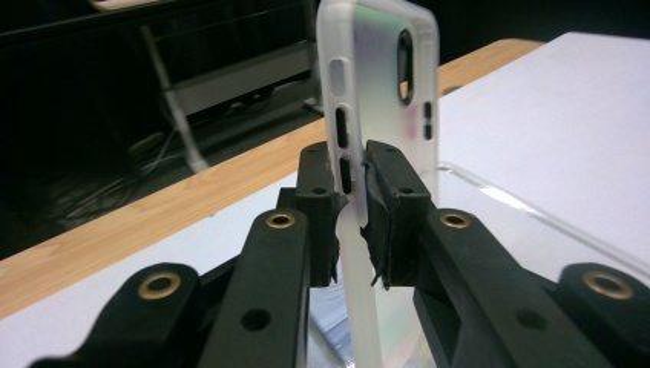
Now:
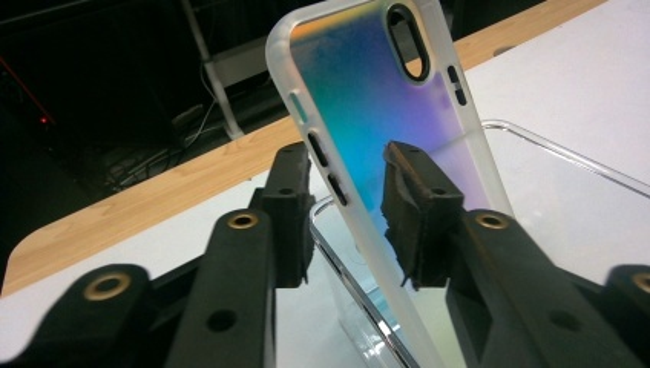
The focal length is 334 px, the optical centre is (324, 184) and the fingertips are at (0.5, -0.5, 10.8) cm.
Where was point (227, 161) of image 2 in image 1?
[188, 196]
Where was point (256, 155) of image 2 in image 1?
[219, 190]
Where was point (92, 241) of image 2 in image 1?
[37, 285]
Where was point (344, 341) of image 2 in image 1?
out of view
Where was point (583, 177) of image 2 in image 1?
[512, 216]
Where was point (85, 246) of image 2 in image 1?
[28, 290]
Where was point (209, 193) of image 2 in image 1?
[169, 230]
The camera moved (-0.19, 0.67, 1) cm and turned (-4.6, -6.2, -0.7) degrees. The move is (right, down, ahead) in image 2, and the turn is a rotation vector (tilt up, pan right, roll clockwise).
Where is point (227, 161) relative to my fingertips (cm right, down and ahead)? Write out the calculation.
Same point in image 1: (188, 196)
Lens distortion: small
Without the rotation = (188, 196) rotated by (4.6, 6.2, 0.7) degrees = (228, 168)
Disparity in y = 168 - 161 = 7 px, too small to triangulate
Depth by eye ≈ 32.2 cm
Right of the camera = (x - centre x) * depth / focal length = (227 - 324) * 32.2 / 334 = -9.4 cm
Down from the camera = (y - centre y) * depth / focal length = (161 - 184) * 32.2 / 334 = -2.2 cm
Offset = (right, down, depth) - fingertips = (-9.4, -2.2, 32.2) - (0.5, -0.5, 10.8) = (-9.9, -1.7, 21.4) cm
If I closed now, would that point be between the fingertips? no
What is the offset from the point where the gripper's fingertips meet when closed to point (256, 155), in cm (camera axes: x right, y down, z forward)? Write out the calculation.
Same point in image 1: (219, 190)
Lens distortion: small
Without the rotation = (219, 190) rotated by (4.6, 6.2, 0.7) degrees = (258, 162)
Disparity in y = 162 - 155 = 7 px, too small to triangulate
Depth by eye ≈ 32.0 cm
Right of the camera = (x - centre x) * depth / focal length = (256 - 324) * 32.0 / 334 = -6.5 cm
Down from the camera = (y - centre y) * depth / focal length = (155 - 184) * 32.0 / 334 = -2.8 cm
Offset = (right, down, depth) - fingertips = (-6.5, -2.8, 32.0) - (0.5, -0.5, 10.8) = (-7.0, -2.3, 21.2) cm
If I closed now, would that point be between the fingertips? no
